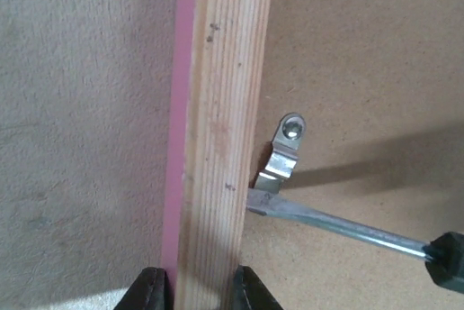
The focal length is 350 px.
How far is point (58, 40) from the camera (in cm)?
7.9
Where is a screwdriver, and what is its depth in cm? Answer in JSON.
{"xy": [450, 258], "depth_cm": 7.8}
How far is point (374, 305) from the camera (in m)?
0.12
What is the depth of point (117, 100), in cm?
8.6
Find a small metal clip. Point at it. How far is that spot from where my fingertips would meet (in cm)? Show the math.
Where the fingertips would meet: at (198, 287), depth ≈ 9.5 cm
Small metal clip: at (289, 133), depth ≈ 9.2 cm
Ahead = object depth - fingertip depth = 9.2 - 9.5 = -0.3 cm
Right of the fingertips ≈ 2.4 cm
Down from the fingertips ≈ -4.1 cm
Distance = √(ahead² + right² + down²) = √((-0.3)² + 2.4² + (-4.1)²) = 4.8 cm
